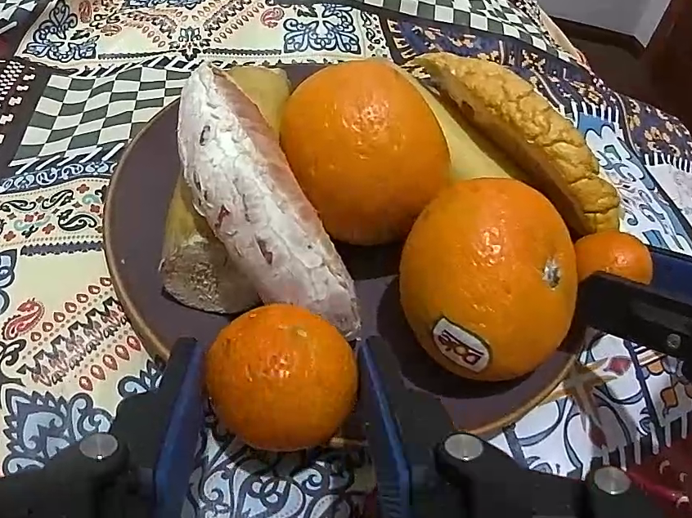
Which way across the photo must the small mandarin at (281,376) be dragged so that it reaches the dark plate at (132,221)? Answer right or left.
Left.
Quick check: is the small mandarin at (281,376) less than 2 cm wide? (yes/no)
No.
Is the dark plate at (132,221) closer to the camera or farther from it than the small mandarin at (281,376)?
Farther.
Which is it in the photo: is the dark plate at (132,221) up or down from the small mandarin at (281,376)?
Up.
